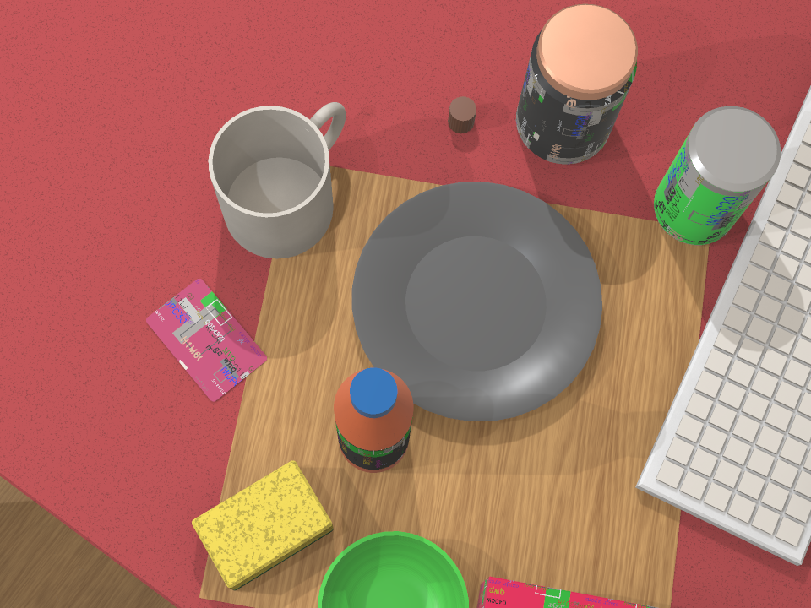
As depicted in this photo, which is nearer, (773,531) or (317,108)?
(773,531)

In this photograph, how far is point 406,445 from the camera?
0.897 m

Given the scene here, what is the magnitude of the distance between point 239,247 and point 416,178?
0.152 m

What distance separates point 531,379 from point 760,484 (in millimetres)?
185

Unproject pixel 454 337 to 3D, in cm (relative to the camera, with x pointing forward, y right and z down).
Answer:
(95.1, 3.8, 2.6)

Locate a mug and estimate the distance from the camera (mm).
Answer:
(275,177), 986 mm

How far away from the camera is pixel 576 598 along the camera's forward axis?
32.54 inches

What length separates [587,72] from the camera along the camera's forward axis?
882mm

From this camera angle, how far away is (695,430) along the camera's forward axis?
92.2 centimetres

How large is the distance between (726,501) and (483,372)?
0.202 m

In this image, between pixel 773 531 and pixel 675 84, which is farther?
pixel 675 84

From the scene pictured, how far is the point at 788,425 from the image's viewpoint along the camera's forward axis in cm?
92.8

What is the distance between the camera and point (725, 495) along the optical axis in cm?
90.8

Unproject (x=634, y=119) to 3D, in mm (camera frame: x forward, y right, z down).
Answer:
(1013, 188, -152)

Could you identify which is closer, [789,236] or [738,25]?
[789,236]

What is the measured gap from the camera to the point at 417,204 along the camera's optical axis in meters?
0.970

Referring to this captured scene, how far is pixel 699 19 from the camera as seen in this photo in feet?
3.417

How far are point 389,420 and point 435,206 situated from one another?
0.233 m

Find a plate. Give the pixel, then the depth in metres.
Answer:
(477, 301), 0.960 metres
